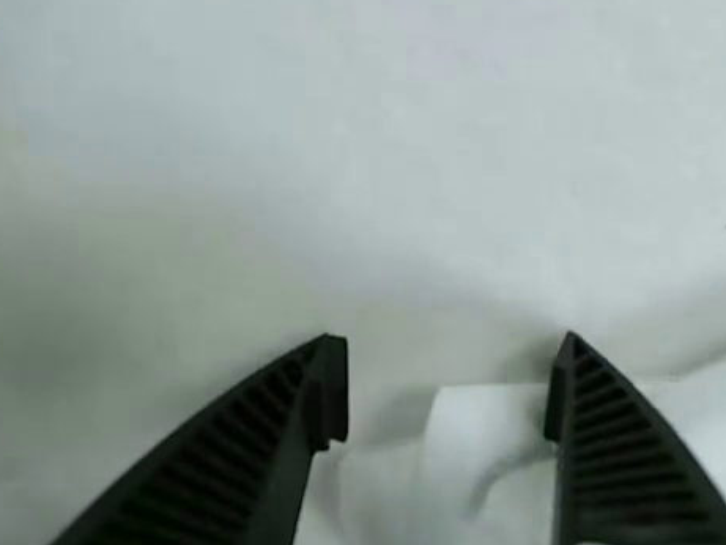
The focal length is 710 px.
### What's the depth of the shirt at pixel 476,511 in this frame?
~5.6 in

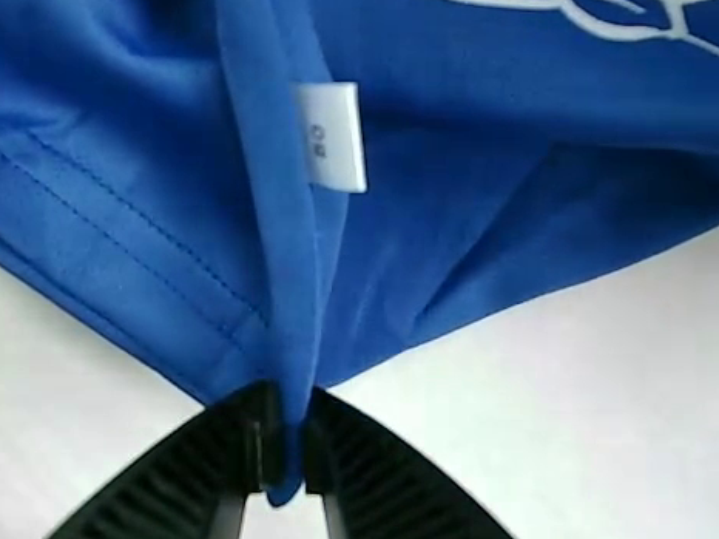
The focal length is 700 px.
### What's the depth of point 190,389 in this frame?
~6.4 in

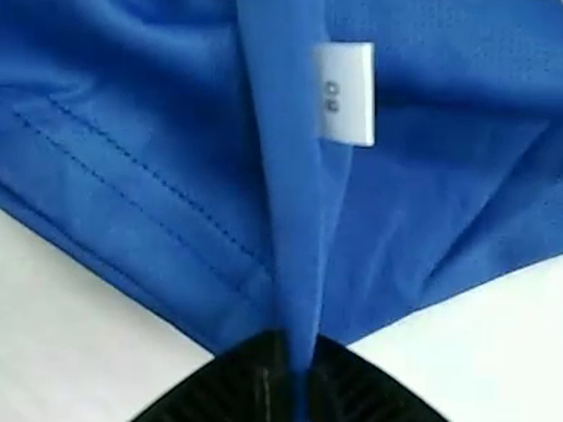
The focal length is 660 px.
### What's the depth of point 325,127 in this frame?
~5.7 in

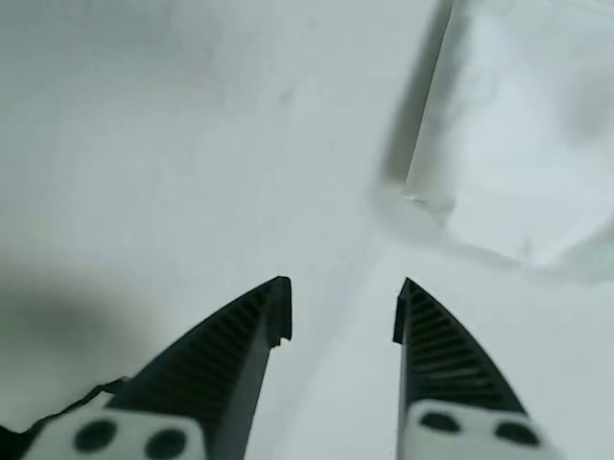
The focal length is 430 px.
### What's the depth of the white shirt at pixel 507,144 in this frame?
~8.5 in

